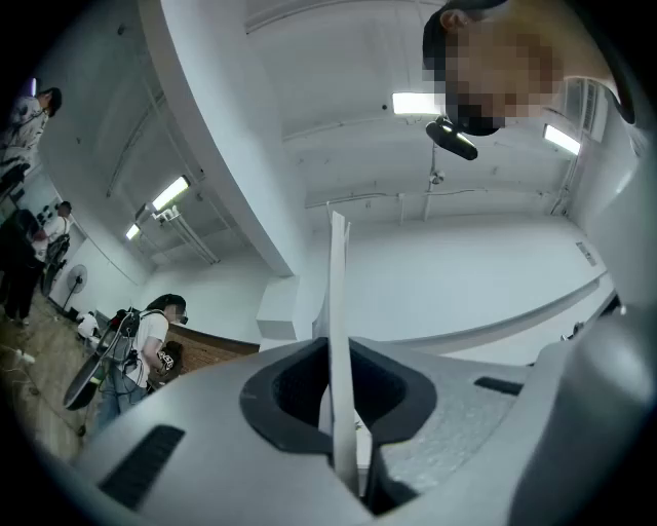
Prompt: What is the distance between the camera and the surface at (255, 213) (m)?
Response: 1.12 m.

Prompt: Does the surface at (267, 220) lie beyond 3.2 m of the camera? True or false?
Response: False.

Prompt: does the camera sit more than 0.91 m from the surface at (344, 147)
True or false?
Response: True.

Prompt: What's the camera's distance to the surface at (398, 234) (m)?
Response: 1.96 m.

Prompt: please estimate depth for the surface at (365, 275)
Answer in m.
Response: 1.67 m.

Prompt: i need the depth for the surface at (464, 220)
Answer in m.
Response: 1.82 m.

Prompt: Taking depth into account, what's the distance between the surface at (300, 132) and the surface at (398, 234) (m)?
Response: 1.79 m.

Prompt: The surface at (300, 132) — depth (m)?
Response: 1.50 m.

